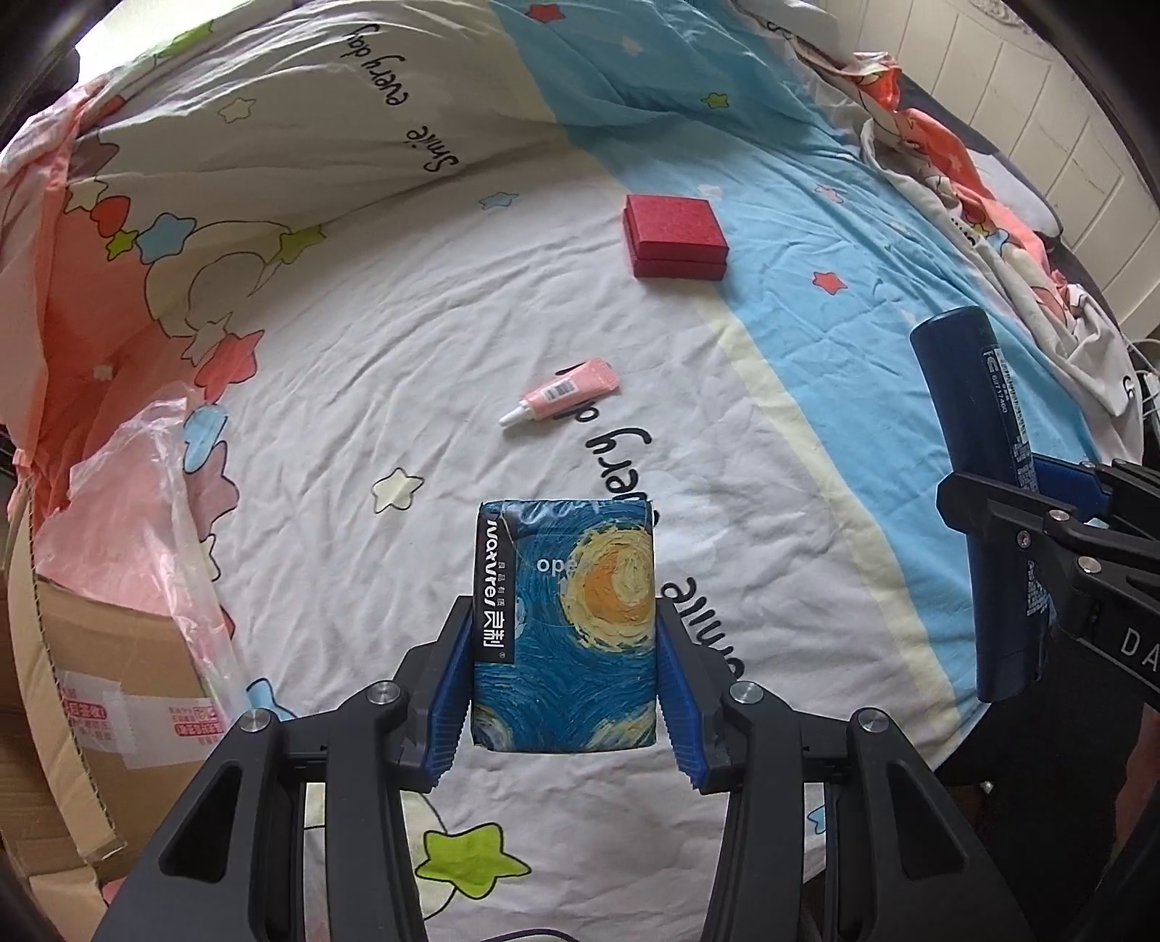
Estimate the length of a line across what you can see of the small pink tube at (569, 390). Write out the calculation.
Actual span ≈ 7.9 cm
Opposite edges: (498, 424), (614, 370)
Apparent span = √((614 − 498)² + (424 − 370)²) = 128 px
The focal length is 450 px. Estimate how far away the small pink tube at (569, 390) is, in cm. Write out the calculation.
Distance = focal length × actual span / apparent span = 450 × 7.9 / 128 = 27.8 cm
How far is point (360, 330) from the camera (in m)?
0.295
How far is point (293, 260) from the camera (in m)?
0.336
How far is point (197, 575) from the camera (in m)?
0.211
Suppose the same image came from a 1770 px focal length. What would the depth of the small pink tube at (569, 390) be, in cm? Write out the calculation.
Distance = focal length × actual span / apparent span = 1770 × 7.9 / 128 = 109.2 cm
